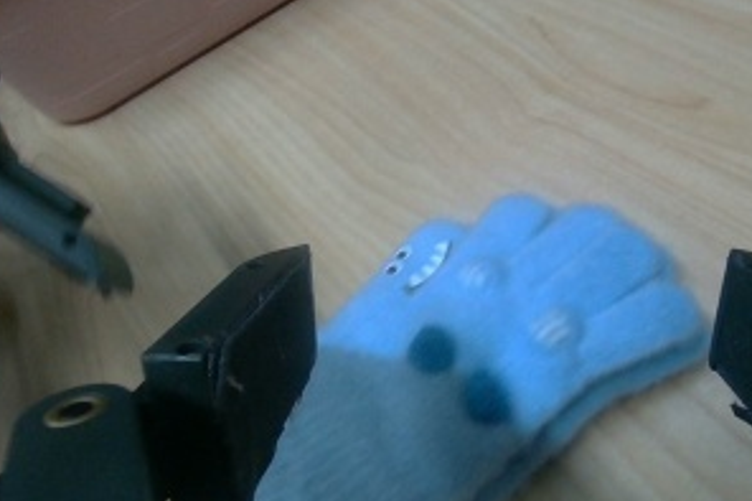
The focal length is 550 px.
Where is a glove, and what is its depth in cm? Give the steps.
Location: (519, 359)
Endpoints: (368, 282), (520, 486)
Apparent size = √((520 - 368)² + (486 - 282)²) = 254 px
Actual size ≈ 7.4 cm
Distance = focal length · actual size / apparent size = 550 · 7.4 / 254 = 16.0 cm
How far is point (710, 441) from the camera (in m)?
0.143
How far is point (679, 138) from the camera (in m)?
0.203
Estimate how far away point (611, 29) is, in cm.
24.7
